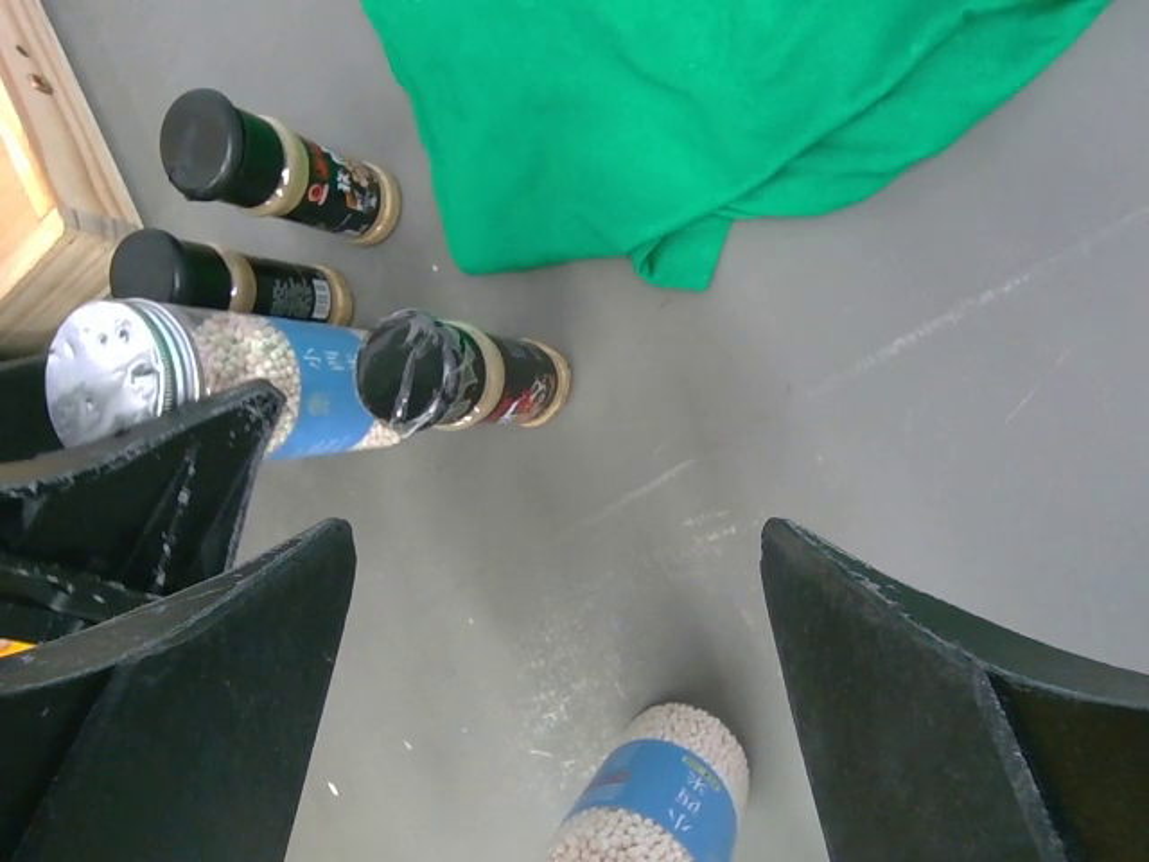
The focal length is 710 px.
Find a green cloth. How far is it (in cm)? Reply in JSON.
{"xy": [593, 126], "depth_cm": 29.2}
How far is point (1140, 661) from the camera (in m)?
0.251
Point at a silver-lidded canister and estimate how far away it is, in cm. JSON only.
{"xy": [121, 358], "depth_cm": 22.1}
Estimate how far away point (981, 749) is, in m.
0.067
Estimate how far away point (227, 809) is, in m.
0.096
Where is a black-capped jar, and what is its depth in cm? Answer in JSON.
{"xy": [237, 157], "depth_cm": 25.9}
